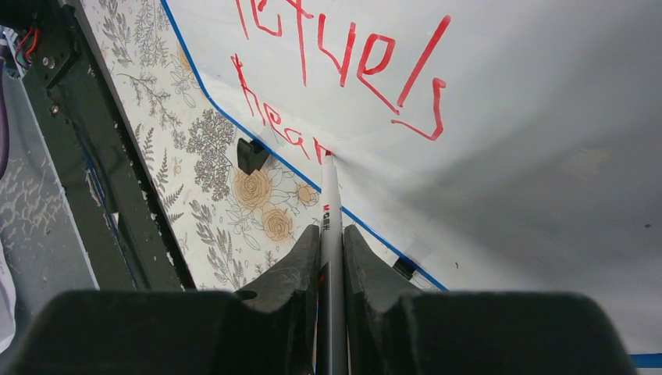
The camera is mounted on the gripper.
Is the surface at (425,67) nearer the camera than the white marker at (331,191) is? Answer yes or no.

Yes

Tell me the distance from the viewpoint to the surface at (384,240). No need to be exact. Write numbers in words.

Two hundred twenty-six millimetres

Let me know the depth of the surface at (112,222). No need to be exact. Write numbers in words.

Three hundred seventy-four millimetres

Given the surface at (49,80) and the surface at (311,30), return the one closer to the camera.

The surface at (311,30)

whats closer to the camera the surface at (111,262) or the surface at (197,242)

The surface at (197,242)

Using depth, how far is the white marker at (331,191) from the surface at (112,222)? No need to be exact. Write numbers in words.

Three hundred twenty-eight millimetres

